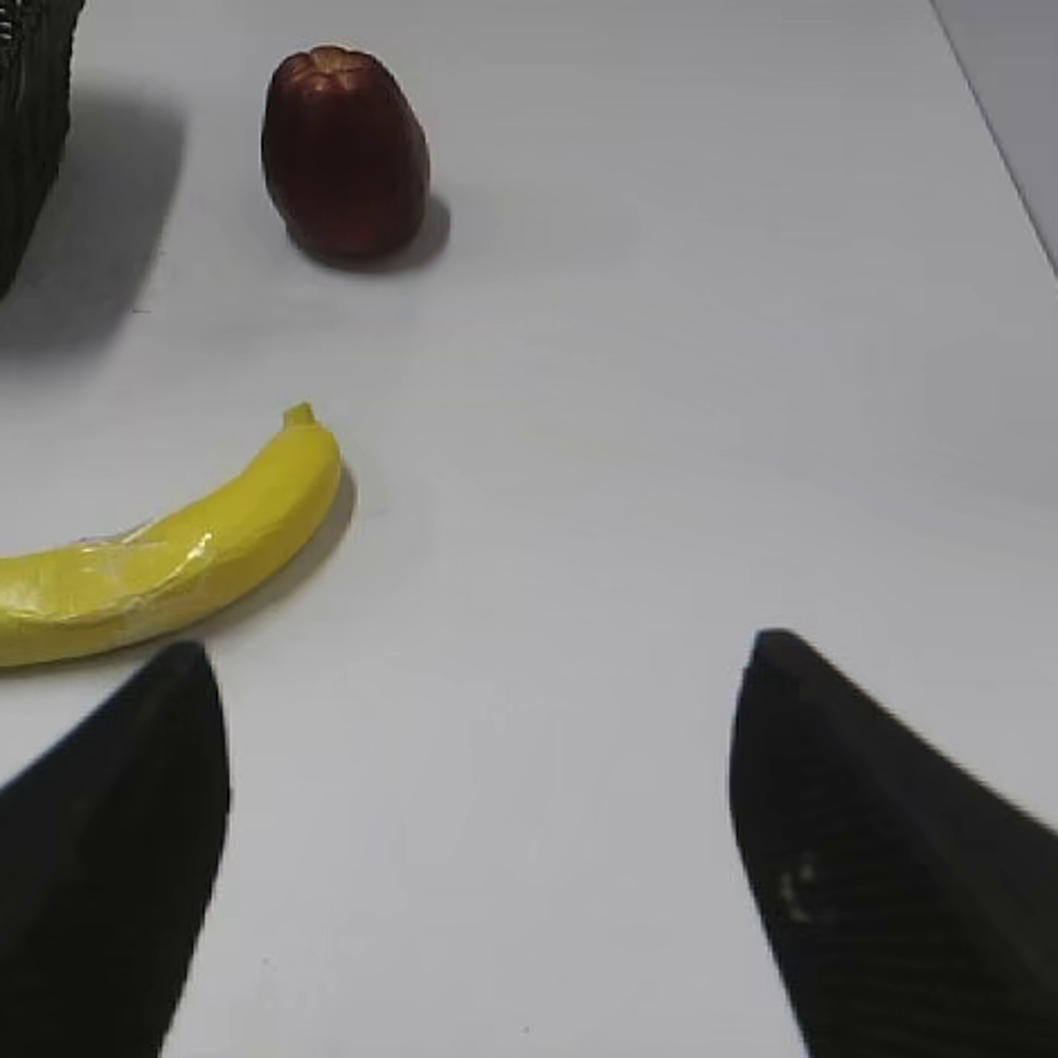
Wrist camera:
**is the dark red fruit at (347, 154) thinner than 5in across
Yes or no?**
Yes

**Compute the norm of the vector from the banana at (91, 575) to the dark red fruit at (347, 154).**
That's roughly 21cm.

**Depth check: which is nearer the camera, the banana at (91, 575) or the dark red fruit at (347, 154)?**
The banana is in front.

